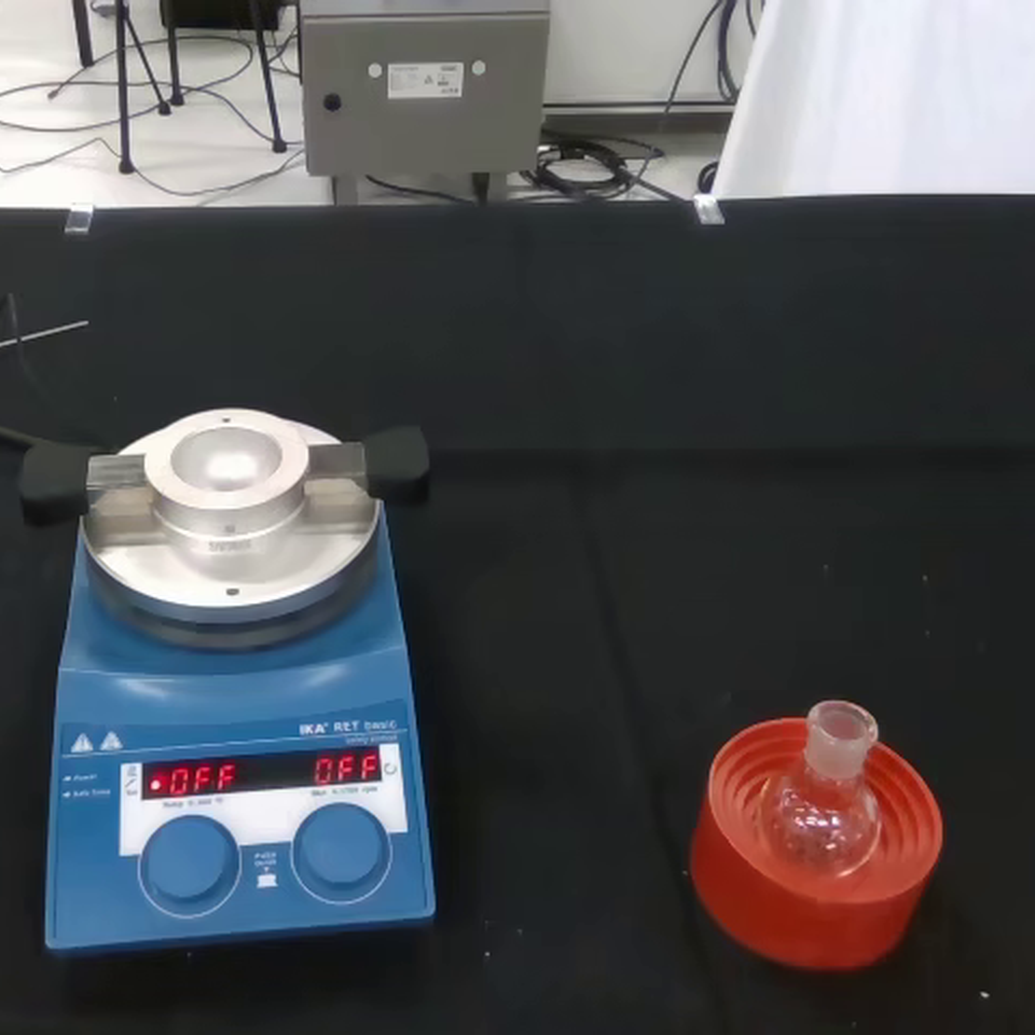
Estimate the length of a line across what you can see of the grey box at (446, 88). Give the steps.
Physical size ≈ 39.8 cm
Opposite edges: (305, 88), (542, 88)
Apparent size = 542 - 305 = 237 px
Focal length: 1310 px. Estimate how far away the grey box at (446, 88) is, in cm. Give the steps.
Depth = focal length × physical size / apparent size = 1310 × 39.8 / 237 = 220.0 cm
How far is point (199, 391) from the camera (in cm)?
85.4
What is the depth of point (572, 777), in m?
0.620
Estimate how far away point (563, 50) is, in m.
2.551
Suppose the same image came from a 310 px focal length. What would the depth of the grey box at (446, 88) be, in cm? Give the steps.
Depth = focal length × physical size / apparent size = 310 × 39.8 / 237 = 52.1 cm
